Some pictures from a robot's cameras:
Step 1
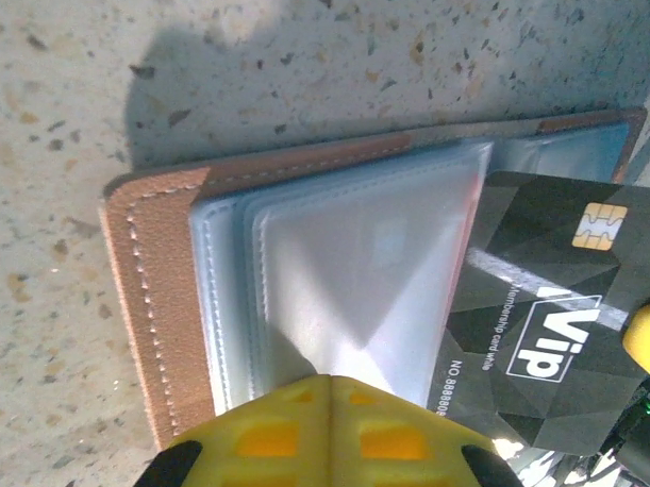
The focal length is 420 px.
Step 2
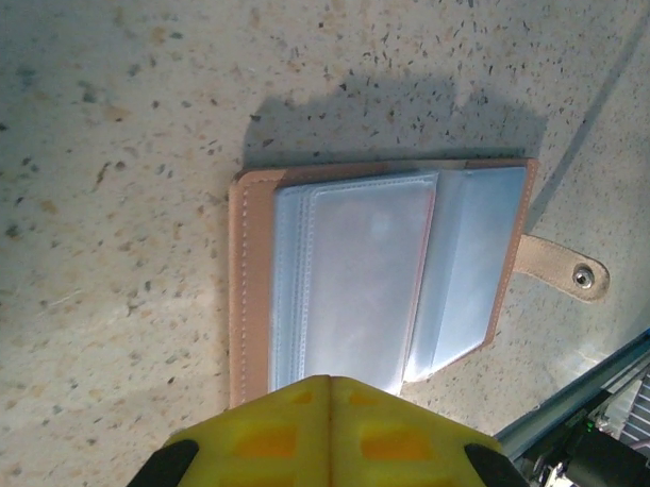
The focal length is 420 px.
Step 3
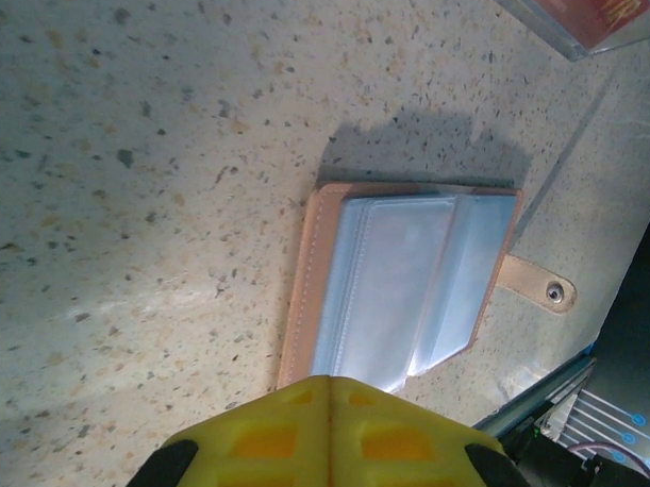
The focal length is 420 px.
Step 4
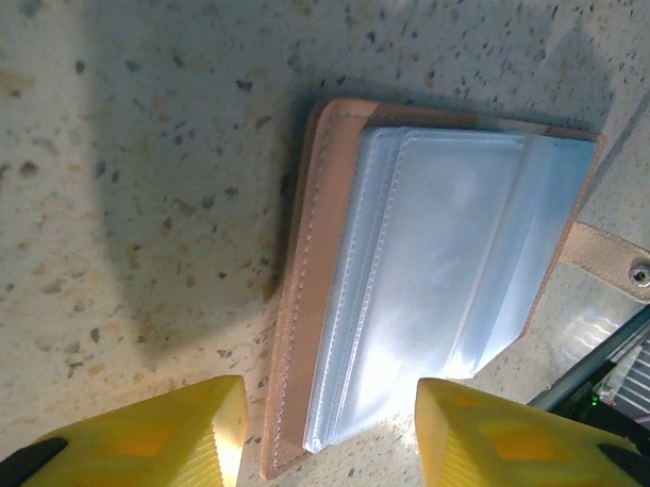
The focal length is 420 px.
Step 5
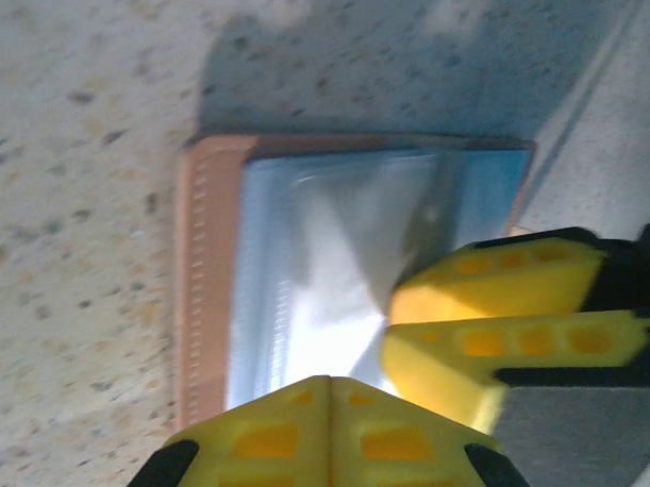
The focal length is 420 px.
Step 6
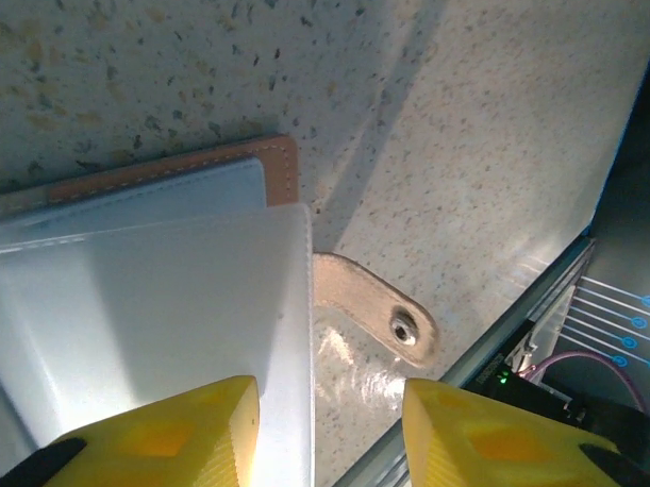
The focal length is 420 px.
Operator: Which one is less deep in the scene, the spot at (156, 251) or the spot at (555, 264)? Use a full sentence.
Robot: Between the spot at (156, 251) and the spot at (555, 264), the lens is nearest to the spot at (156, 251).
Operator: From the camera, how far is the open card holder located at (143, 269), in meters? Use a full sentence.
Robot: Along the camera's viewing axis, the open card holder located at (143, 269) is 0.091 meters out.
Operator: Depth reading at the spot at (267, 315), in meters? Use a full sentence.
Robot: The spot at (267, 315) appears at a camera distance of 0.125 meters.
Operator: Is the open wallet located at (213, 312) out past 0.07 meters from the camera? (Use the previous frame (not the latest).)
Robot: yes
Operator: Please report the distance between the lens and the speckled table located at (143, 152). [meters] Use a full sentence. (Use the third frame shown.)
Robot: The range from the camera to the speckled table located at (143, 152) is 0.096 meters.
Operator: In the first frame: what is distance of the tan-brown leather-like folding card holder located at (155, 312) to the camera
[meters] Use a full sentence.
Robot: The picture puts the tan-brown leather-like folding card holder located at (155, 312) at a depth of 0.067 meters.
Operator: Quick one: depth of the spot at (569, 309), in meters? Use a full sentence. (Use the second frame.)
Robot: The spot at (569, 309) lies at roughly 0.322 meters from the camera.
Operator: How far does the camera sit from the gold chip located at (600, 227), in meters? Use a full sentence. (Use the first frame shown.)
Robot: The distance from the camera to the gold chip located at (600, 227) is 0.094 meters.
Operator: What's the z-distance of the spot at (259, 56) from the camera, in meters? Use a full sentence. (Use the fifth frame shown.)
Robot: As far as I can tell, the spot at (259, 56) is 0.085 meters from the camera.
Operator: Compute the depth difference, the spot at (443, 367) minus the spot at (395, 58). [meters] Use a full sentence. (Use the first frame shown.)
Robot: Along the optical axis, the spot at (443, 367) is offset behind the spot at (395, 58) by 0.040 meters.
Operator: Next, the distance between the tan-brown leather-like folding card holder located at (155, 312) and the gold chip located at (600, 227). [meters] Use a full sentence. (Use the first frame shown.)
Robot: In the real scene, the tan-brown leather-like folding card holder located at (155, 312) and the gold chip located at (600, 227) are separated by 0.096 meters, point to point.
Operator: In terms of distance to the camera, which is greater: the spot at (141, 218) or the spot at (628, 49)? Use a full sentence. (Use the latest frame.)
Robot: Out of the spot at (141, 218) and the spot at (628, 49), the one further from the camera is the spot at (628, 49).
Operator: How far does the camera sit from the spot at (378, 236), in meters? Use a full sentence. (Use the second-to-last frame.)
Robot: The spot at (378, 236) has a depth from the camera of 0.123 meters.
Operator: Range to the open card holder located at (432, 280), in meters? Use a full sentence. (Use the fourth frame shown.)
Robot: Seen from the camera, the open card holder located at (432, 280) lies at a depth of 0.119 meters.
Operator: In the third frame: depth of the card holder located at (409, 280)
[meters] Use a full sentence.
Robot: Along the camera's viewing axis, the card holder located at (409, 280) is 0.172 meters out.
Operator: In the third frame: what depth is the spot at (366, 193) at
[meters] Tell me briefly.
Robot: The depth of the spot at (366, 193) is 0.144 meters.
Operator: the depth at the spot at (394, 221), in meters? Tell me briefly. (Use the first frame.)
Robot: The spot at (394, 221) sits 0.081 meters from the camera.
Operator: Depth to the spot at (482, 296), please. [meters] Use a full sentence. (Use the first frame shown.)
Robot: The estimated depth of the spot at (482, 296) from the camera is 0.107 meters.
